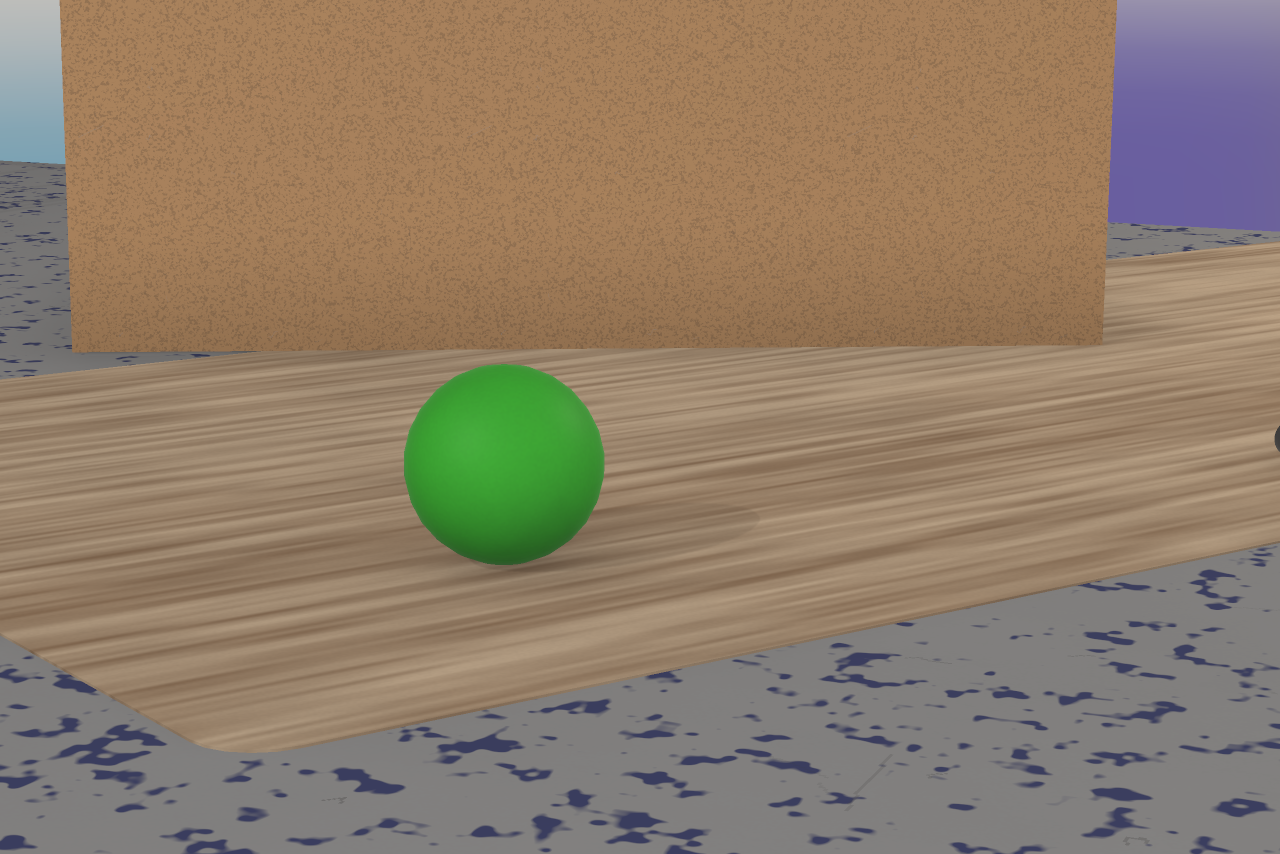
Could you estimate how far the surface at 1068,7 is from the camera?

about 0.755 m

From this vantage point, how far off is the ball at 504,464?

about 0.495 m

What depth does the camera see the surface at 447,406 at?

about 0.503 m

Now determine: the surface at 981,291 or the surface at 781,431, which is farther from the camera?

the surface at 981,291

